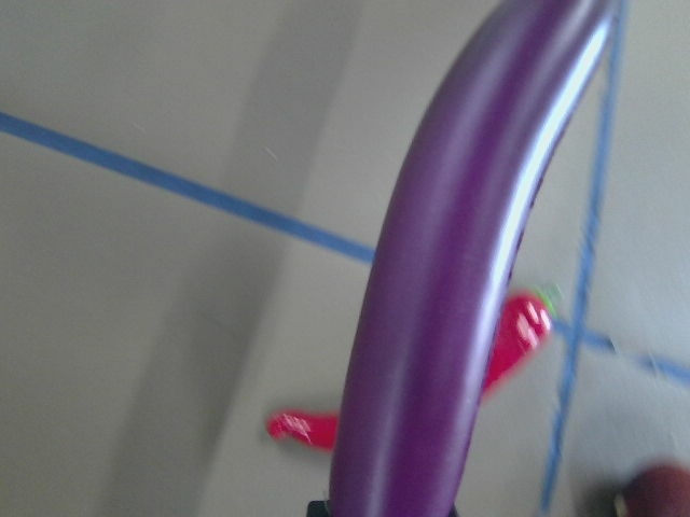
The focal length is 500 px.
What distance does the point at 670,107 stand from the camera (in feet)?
1.205

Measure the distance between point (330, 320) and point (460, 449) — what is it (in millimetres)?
191

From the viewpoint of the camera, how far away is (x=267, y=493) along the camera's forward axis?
265mm

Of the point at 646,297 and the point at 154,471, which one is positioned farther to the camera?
the point at 646,297

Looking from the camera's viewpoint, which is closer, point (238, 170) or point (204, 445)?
point (204, 445)

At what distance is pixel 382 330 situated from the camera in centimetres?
9.8

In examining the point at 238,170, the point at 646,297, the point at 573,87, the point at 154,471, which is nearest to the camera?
the point at 573,87

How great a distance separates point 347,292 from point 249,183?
86 millimetres

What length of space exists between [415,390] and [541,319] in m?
0.242

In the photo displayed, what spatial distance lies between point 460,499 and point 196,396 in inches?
6.23

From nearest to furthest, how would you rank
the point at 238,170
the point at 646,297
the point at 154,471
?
the point at 154,471 → the point at 238,170 → the point at 646,297

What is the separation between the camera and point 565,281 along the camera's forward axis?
0.323 m

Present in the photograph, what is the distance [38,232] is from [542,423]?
12.03 inches

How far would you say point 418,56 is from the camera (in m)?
0.332

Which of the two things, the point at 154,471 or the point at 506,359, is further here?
the point at 506,359

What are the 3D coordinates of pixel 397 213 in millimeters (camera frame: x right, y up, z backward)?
(10, 10, -101)

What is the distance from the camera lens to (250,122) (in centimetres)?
30.0

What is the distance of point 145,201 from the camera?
278mm

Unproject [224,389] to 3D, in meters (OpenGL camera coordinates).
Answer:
(-0.065, -0.069, -0.270)

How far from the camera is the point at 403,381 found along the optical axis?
9.5 centimetres

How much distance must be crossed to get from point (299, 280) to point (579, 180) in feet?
0.665

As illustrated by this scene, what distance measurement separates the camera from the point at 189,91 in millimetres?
296

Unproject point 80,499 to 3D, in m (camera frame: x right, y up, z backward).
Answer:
(-0.131, -0.118, -0.247)
